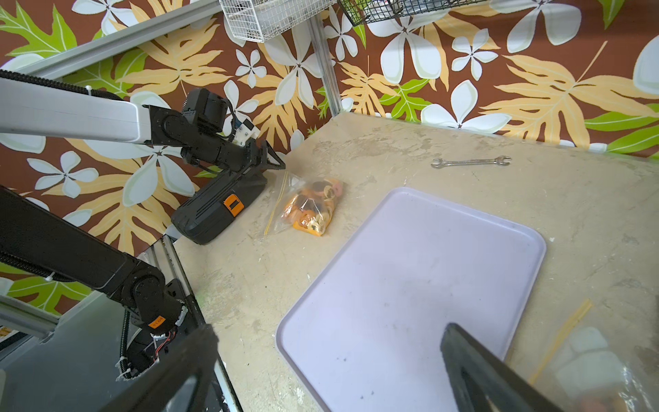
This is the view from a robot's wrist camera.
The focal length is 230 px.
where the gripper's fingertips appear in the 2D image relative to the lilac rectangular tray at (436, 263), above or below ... below
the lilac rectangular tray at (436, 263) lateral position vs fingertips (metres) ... right 0.18
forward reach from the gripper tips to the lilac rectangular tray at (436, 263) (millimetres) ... 240
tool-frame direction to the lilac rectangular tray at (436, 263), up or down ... down
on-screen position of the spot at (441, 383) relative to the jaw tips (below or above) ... below
